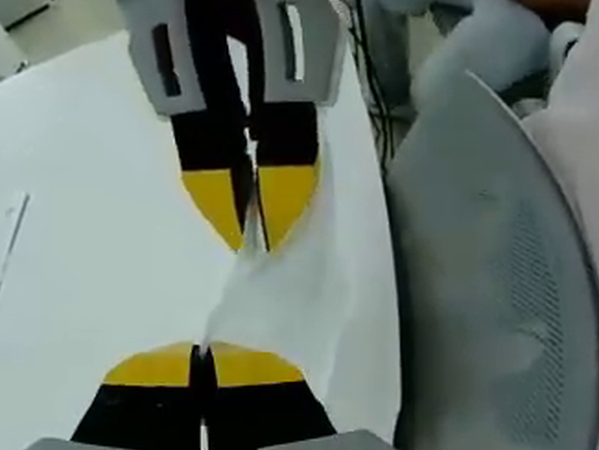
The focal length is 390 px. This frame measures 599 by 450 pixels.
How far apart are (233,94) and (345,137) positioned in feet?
1.14

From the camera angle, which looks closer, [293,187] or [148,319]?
[293,187]

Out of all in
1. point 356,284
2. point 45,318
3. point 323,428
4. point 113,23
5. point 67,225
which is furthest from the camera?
point 113,23

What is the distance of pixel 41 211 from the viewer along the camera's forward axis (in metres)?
0.54

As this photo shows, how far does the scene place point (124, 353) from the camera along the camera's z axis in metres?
0.41

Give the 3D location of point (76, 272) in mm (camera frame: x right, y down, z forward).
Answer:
(-297, 74, 468)

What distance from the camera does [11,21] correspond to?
2903 millimetres

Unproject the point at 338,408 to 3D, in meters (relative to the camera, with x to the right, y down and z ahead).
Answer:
(0.046, 0.173, 0.342)

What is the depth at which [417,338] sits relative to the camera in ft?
1.21

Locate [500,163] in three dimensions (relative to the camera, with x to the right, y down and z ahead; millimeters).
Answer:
(166, -41, 285)

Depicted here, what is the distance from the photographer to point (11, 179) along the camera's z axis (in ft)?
1.96

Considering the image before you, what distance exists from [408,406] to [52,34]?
3.59 m

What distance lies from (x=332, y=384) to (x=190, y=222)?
259 mm

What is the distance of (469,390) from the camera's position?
297mm

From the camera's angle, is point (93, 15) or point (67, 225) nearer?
point (67, 225)

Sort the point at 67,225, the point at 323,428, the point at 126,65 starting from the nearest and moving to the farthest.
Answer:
the point at 323,428 → the point at 67,225 → the point at 126,65

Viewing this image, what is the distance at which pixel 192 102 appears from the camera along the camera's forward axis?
0.447 feet

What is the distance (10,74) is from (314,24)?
3.24 metres

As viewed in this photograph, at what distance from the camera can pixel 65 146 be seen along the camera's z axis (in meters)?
0.60

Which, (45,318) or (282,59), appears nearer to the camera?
(282,59)

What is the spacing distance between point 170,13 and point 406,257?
13.59 inches

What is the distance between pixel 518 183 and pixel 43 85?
0.95m

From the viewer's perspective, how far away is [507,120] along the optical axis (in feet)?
0.90
